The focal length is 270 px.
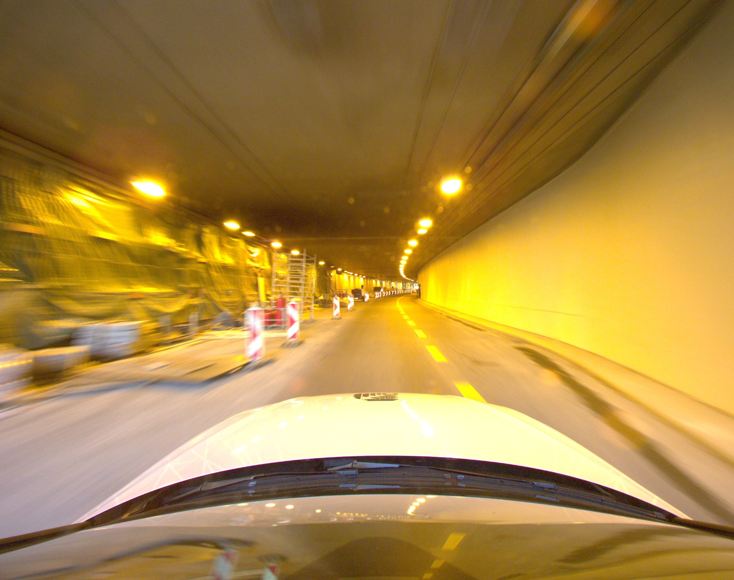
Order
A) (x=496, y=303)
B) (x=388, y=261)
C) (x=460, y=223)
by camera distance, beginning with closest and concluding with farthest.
1. (x=496, y=303)
2. (x=460, y=223)
3. (x=388, y=261)

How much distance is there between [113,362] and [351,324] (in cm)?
768

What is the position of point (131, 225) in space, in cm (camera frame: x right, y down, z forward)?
(-681, -177, 778)

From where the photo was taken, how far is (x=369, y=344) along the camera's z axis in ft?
25.1

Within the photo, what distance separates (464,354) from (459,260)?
11.0 m

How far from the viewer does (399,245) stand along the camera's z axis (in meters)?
18.3

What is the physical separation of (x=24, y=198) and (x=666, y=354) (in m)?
11.4

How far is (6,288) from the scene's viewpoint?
5025 mm

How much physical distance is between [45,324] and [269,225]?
808 cm

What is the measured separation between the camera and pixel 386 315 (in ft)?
52.5

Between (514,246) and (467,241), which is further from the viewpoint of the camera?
(467,241)

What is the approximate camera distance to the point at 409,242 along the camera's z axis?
52.6 feet

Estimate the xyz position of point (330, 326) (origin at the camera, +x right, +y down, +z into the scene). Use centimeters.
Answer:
(-178, 159, 1172)

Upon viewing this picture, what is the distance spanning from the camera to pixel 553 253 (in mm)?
7554

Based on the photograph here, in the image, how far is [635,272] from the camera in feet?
14.7

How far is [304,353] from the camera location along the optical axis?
22.0 feet

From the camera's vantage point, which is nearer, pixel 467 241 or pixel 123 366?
pixel 123 366

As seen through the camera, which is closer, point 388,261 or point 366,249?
point 366,249

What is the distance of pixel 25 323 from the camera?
5200 millimetres

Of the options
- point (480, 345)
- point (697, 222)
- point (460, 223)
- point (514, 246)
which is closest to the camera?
point (697, 222)

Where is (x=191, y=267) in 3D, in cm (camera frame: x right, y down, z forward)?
(-670, -78, 1015)

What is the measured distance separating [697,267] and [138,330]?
9868mm

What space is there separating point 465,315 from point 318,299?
16.7m
